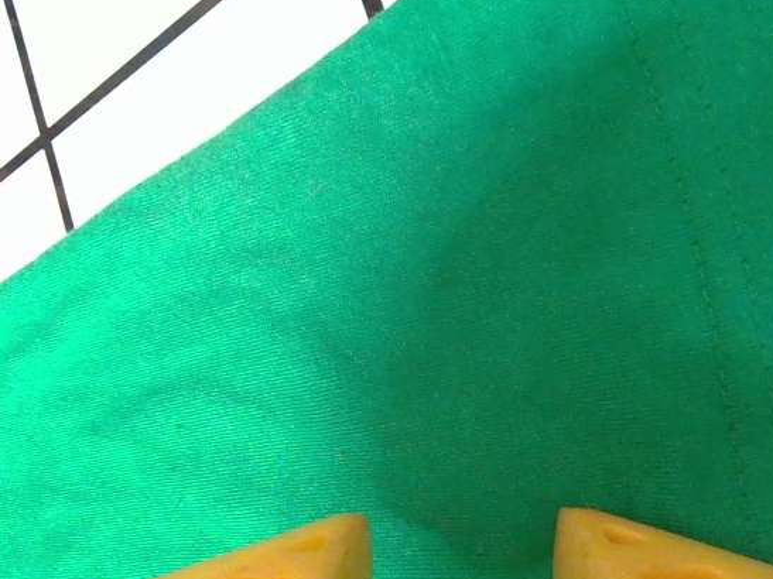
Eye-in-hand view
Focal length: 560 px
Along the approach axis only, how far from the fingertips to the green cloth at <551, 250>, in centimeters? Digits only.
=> 1.6
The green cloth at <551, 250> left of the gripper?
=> No
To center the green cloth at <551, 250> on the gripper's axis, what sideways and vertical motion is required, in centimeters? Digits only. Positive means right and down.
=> 1.3, -4.5
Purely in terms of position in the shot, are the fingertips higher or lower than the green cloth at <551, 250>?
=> Lower
